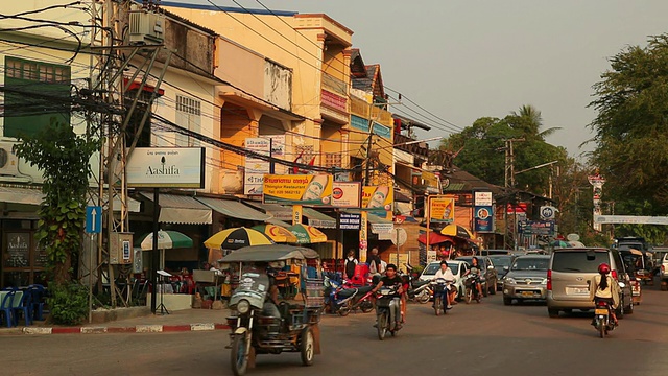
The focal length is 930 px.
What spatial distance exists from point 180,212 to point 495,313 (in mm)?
10703

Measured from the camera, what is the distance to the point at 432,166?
69.8 m

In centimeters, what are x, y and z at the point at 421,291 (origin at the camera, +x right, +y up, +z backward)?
(310, -369, -3297)

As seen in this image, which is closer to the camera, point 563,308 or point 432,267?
point 563,308

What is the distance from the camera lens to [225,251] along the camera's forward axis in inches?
1388

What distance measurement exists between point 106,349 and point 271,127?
26.7 meters

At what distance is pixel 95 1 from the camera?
23578 millimetres

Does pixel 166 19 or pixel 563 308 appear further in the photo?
pixel 166 19

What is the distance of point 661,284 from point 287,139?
1901cm

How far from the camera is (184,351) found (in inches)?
667

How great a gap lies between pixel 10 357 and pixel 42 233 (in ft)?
22.8

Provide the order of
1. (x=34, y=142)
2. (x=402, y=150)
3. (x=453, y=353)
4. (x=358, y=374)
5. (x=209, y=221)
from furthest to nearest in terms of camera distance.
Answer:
(x=402, y=150) > (x=209, y=221) > (x=34, y=142) > (x=453, y=353) > (x=358, y=374)

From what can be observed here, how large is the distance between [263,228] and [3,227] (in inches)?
320

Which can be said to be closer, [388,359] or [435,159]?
[388,359]

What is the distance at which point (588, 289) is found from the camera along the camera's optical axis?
24.3 metres

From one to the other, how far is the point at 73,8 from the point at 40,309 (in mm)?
9644

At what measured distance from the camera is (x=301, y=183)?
111ft

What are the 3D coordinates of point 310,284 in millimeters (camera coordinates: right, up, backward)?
(-386, -1588, -15242)

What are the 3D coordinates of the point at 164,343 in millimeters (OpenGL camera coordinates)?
(-3445, -3148, -18828)

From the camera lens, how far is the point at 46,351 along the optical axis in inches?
675

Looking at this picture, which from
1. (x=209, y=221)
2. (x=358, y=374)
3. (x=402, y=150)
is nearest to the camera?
(x=358, y=374)

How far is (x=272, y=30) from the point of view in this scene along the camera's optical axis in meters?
46.4

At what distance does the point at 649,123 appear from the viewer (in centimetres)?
4688
